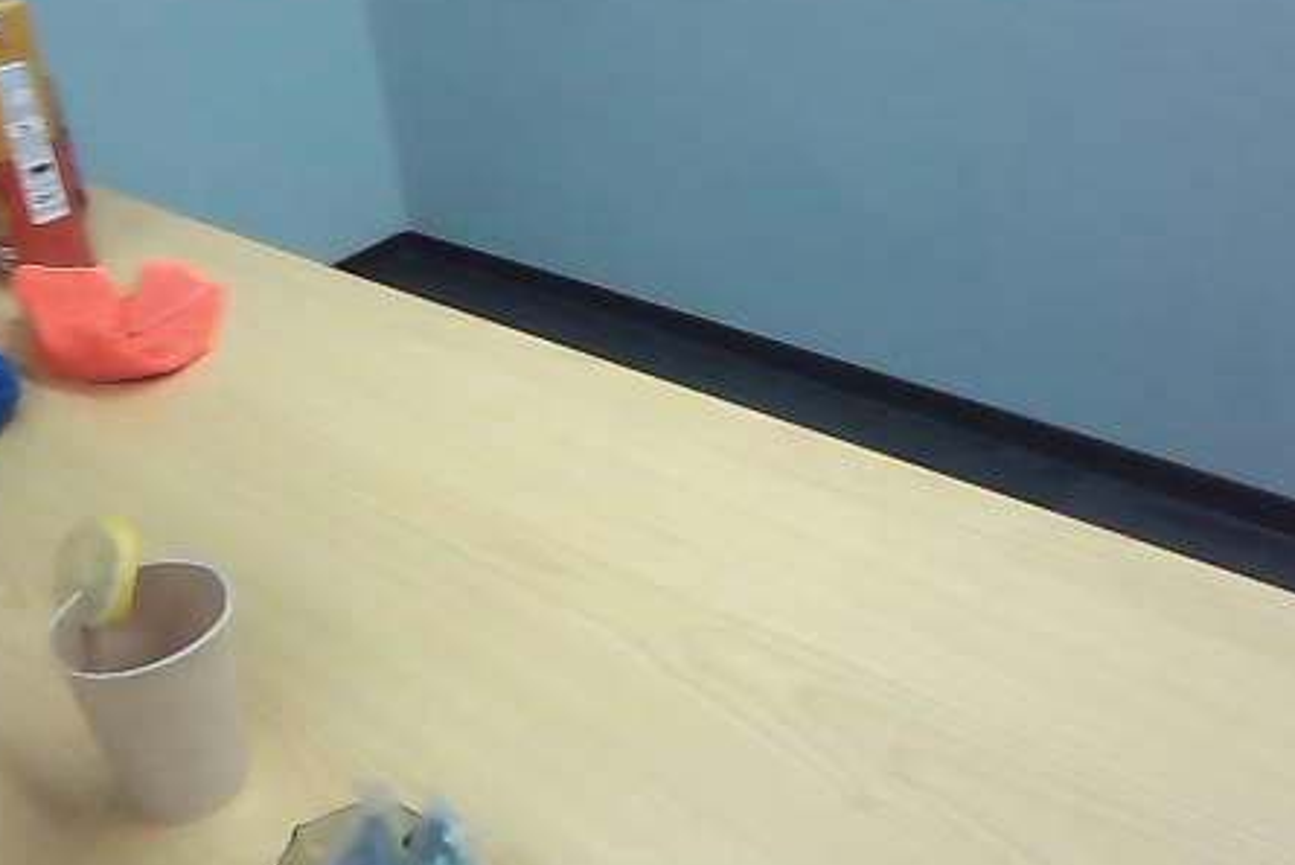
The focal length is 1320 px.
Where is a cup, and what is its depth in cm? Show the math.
Location: (149, 677)
Edges: (134, 604), (224, 800)
Size in the image = √((224 − 134)² + (800 − 604)²) = 216 px
True size ≈ 9.3 cm
Distance from the camera = focal length × true size ÷ size in the image = 1320 × 9.3 ÷ 216 = 56.8 cm
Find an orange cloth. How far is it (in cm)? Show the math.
Location: (97, 336)
Edges: (31, 324), (220, 319)
Size in the image = √((220 − 31)² + (324 − 319)²) = 189 px
True size ≈ 13.4 cm
Distance from the camera = focal length × true size ÷ size in the image = 1320 × 13.4 ÷ 189 = 93.6 cm
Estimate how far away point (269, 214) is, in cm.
270.9
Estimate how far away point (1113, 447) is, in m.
1.98
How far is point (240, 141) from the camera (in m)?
2.60
